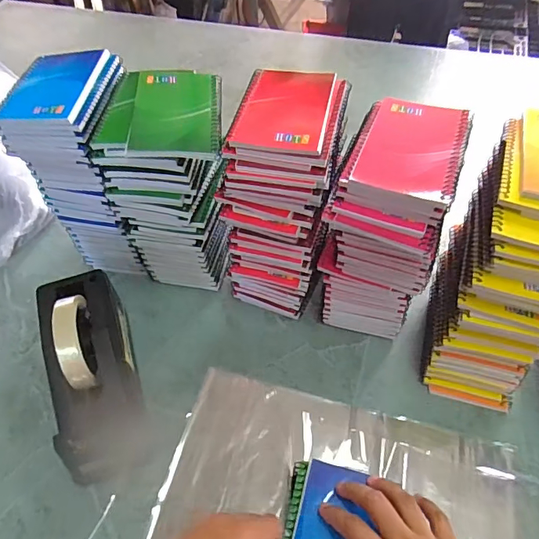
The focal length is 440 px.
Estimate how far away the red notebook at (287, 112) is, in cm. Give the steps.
Edges: (227, 142), (335, 74)
True size ~ 12.1 cm
Size in the image = sqrt((335 - 227)**2 + (142 - 74)**2) = 128 px
Depth = focal length * true size / size in the image = 440 * 12.1 / 128 = 41.6 cm
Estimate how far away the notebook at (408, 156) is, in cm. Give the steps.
Edges: (422, 104), (395, 214)
True size ~ 10.2 cm
Size in the image = sqrt((422 - 395)**2 + (214 - 104)**2) = 113 px
Depth = focal length * true size / size in the image = 440 * 10.2 / 113 = 39.7 cm
